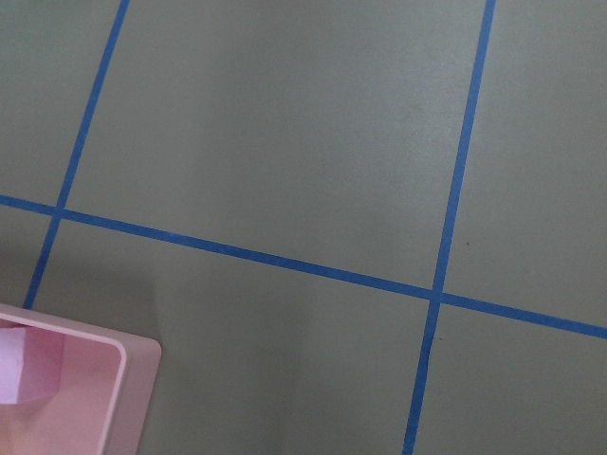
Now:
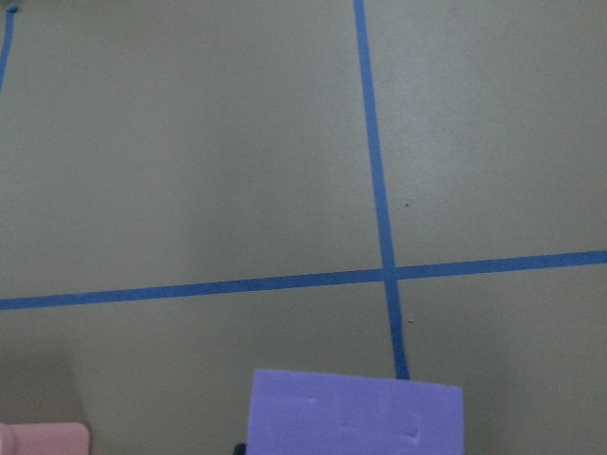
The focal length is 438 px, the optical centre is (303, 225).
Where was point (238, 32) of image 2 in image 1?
[363, 27]
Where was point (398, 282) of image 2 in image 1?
[441, 304]
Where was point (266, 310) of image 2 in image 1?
[327, 294]
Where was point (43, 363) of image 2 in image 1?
[129, 281]
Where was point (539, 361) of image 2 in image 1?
[528, 398]
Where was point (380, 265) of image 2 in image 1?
[431, 287]
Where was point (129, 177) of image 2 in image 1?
[233, 139]
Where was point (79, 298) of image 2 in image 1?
[169, 235]
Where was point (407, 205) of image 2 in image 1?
[467, 243]
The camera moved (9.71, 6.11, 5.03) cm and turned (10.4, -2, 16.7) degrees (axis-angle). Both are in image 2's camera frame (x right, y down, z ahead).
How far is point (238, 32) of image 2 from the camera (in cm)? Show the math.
Same point in image 1: (363, 27)
Lens distortion: small
Without the rotation = (363, 27) rotated by (-10.4, 2, -16.7) degrees = (329, 105)
Disparity in x = 329 − 238 = 91 px
Pixels from centre = 329 − 303 = 26 px
Depth = (focal length × move right − pixels from centre × move ahead) ÷ disparity = (438 × 9.71 − 26 × 5.03) ÷ 91 = (4252.98 − 130.78) ÷ 91 = 4122.2 ÷ 91 = 45.3 cm
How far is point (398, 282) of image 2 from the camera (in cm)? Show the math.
Same point in image 1: (441, 304)
Lens distortion: small
Without the rotation = (441, 304) rotated by (-10.4, 2, -16.7) degrees = (494, 341)
Disparity in x = 494 − 398 = 96 px
Pixels from centre = 494 − 303 = 191 px
Depth = (focal length × move right − pixels from centre × move ahead) ÷ disparity = (438 × 9.71 − 191 × 5.03) ÷ 96 = (4252.98 − 960.73) ÷ 96 = 3292.25 ÷ 96 = 34.3 cm
